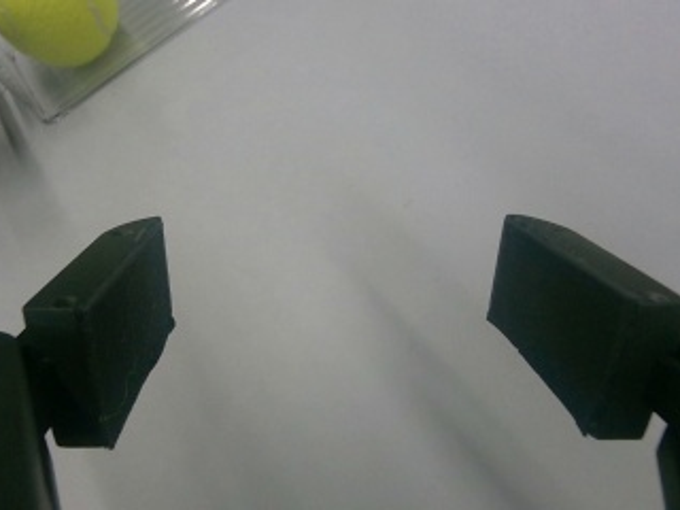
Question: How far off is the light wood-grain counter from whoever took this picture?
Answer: I can't tell, because I don't see any light wood-grain counter.

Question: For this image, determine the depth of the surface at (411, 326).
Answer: 6.7 inches.

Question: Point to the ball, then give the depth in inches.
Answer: (56, 26), 9.1 inches

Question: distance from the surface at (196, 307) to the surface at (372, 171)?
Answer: 3.7 inches.

